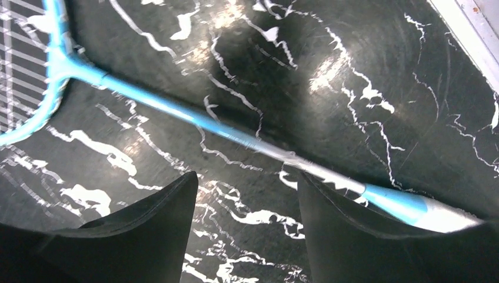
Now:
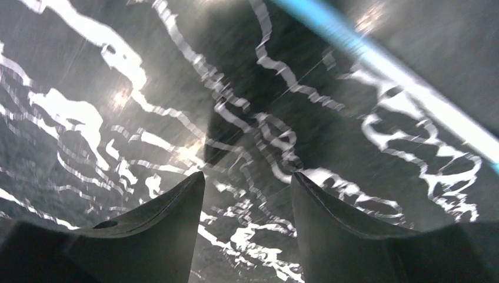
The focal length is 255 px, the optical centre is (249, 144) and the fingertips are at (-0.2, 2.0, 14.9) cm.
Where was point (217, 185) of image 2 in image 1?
[196, 232]
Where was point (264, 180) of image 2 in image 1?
[228, 223]
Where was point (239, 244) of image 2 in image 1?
[224, 278]
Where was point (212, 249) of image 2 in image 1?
out of view
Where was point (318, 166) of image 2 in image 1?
[261, 209]
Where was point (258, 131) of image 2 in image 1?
[214, 191]
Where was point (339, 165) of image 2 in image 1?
[274, 205]
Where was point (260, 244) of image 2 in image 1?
[240, 275]
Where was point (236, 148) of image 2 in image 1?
[202, 204]
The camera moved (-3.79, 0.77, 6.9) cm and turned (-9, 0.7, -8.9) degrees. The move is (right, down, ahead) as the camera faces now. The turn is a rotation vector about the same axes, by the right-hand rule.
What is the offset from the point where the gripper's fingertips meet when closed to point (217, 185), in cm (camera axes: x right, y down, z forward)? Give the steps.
In image 1: (196, 232)
Lens distortion: small
Without the rotation = (196, 232) rotated by (9, -0.7, 8.9) degrees = (185, 180)
Disparity in x = 185 - 217 = -32 px
Pixels from centre = 185 - 249 = -64 px
Depth = (focal length × move right - pixels from centre × move ahead) / disparity = (255 × (-3.79) - (-64) × 6.9) / (-32) = (-966.45 - (-441.6)) / (-32) = -524.85 / (-32) = 16.4 cm
Right of the camera = (x - centre x) × depth / focal length = (217 - 249) × 16.4 / 255 = -2.1 cm
Down from the camera = (y - centre y) × depth / focal length = (185 - 144) × 16.4 / 255 = 2.6 cm
From the fingertips = (right, down, depth) - fingertips = (-2.1, 2.6, 16.4) - (-0.2, 2.0, 14.9) = (-1.9, 0.6, 1.5) cm
Would closing now pinch that exact spot? maybe
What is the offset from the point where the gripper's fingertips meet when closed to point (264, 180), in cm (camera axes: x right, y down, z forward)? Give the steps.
In image 1: (228, 223)
Lens distortion: small
Without the rotation = (228, 223) rotated by (9, -0.7, 8.9) degrees = (217, 177)
Disparity in x = 217 - 264 = -47 px
Pixels from centre = 217 - 249 = -32 px
Depth = (focal length × move right - pixels from centre × move ahead) / disparity = (255 × (-3.79) - (-32) × 6.9) / (-47) = (-966.45 - (-220.8)) / (-47) = -745.65 / (-47) = 15.9 cm
Right of the camera = (x - centre x) × depth / focal length = (264 - 249) × 15.9 / 255 = 0.9 cm
Down from the camera = (y - centre y) × depth / focal length = (180 - 144) × 15.9 / 255 = 2.2 cm
From the fingertips = (right, down, depth) - fingertips = (0.9, 2.2, 15.9) - (-0.2, 2.0, 14.9) = (1.1, 0.2, 1.0) cm
Would closing now pinch that exact spot? yes
